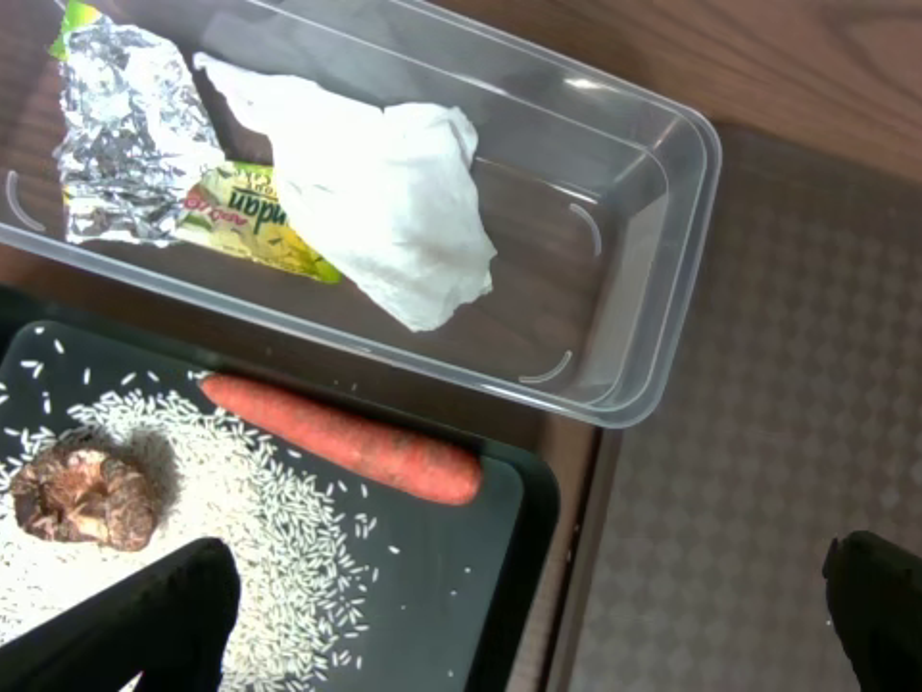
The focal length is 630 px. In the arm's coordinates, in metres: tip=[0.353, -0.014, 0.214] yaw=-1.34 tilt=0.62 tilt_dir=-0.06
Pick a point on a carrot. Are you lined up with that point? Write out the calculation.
Carrot: at (412, 462)
Going straight down, the gripper lands at: (446, 475)
Gap right in the image ≈ -0.016 m
Gap up in the image ≈ 0.006 m
Image right, in the arm's axes = (cos(yaw), sin(yaw)) = (cos(-1.34), sin(-1.34)) = (0.229, -0.973)
Image up, in the arm's axes = (-sin(yaw), cos(yaw)) = (0.973, 0.229)
Move = gap right × image right + gap up × image up = -0.016 × (0.229, -0.973) + 0.006 × (0.973, 0.229) = (0.002, 0.017) m
Goal = tip + move = (0.353, -0.014) + (0.002, 0.017) = (0.355, 0.003) m
Length of the move = √(0.002² + 0.017²) = 0.017 m
Lined up (within 0.02 m)? 0.017 < 0.02, so yes
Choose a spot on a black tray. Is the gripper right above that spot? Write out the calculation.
Black tray: at (429, 652)
Going straight down, the gripper lands at: (446, 475)
Gap right in the image ≈ -0.005 m
Gap up in the image ≈ -0.087 m
Image right, in the arm's axes = (cos(yaw), sin(yaw)) = (cos(-1.34), sin(-1.34)) = (0.229, -0.973)
Image up, in the arm's axes = (-sin(yaw), cos(yaw)) = (0.973, 0.229)
Move = gap right × image right + gap up × image up = -0.005 × (0.229, -0.973) + (-0.087) × (0.973, 0.229) = (-0.086, -0.015) m
Goal = tip + move = (0.353, -0.014) + (-0.086, -0.015) = (0.267, -0.029) m
Length of the move = √((-0.086)² + (-0.015)²) = 0.087 m
Lined up (within 0.02 m)? 0.087 ≥ 0.02, so no
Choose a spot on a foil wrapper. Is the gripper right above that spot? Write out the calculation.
Foil wrapper: at (135, 154)
Going straight down, the gripper lands at: (446, 475)
Gap right in the image ≈ -0.145 m
Gap up in the image ≈ 0.142 m
Image right, in the arm's axes = (cos(yaw), sin(yaw)) = (cos(-1.34), sin(-1.34)) = (0.229, -0.973)
Image up, in the arm's axes = (-sin(yaw), cos(yaw)) = (0.973, 0.229)
Move = gap right × image right + gap up × image up = -0.145 × (0.229, -0.973) + 0.142 × (0.973, 0.229) = (0.105, 0.174) m
Goal = tip + move = (0.353, -0.014) + (0.105, 0.174) = (0.458, 0.160) m
Length of the move = √(0.105² + 0.174²) = 0.203 m
Lined up (within 0.02 m)? 0.203 ≥ 0.02, so no
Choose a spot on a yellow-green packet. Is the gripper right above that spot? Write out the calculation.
Yellow-green packet: at (233, 222)
Going straight down, the gripper lands at: (446, 475)
Gap right in the image ≈ -0.102 m
Gap up in the image ≈ 0.115 m
Image right, in the arm's axes = (cos(yaw), sin(yaw)) = (cos(-1.34), sin(-1.34)) = (0.229, -0.973)
Image up, in the arm's axes = (-sin(yaw), cos(yaw)) = (0.973, 0.229)
Move = gap right × image right + gap up × image up = -0.102 × (0.229, -0.973) + 0.115 × (0.973, 0.229) = (0.089, 0.126) m
Goal = tip + move = (0.353, -0.014) + (0.089, 0.126) = (0.442, 0.112) m
Length of the move = √(0.089² + 0.126²) = 0.154 m
Lined up (within 0.02 m)? 0.154 ≥ 0.02, so no
